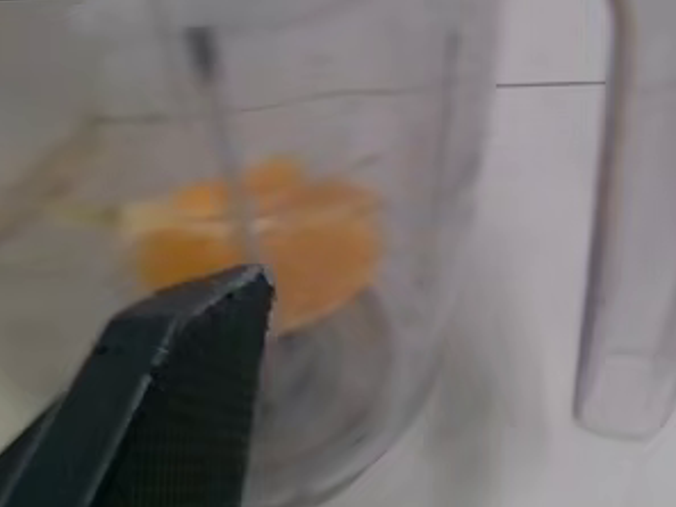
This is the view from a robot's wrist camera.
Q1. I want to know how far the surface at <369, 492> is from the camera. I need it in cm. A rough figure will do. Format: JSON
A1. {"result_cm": 23}

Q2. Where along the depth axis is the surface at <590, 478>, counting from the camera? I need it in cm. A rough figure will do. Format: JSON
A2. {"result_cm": 23}

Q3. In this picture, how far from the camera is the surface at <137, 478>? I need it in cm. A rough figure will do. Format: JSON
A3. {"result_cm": 7}

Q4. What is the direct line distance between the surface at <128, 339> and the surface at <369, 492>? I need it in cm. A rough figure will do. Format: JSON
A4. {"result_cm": 17}

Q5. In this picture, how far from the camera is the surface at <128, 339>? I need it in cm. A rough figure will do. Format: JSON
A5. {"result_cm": 7}

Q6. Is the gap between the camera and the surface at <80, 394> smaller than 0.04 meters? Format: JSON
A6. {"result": false}

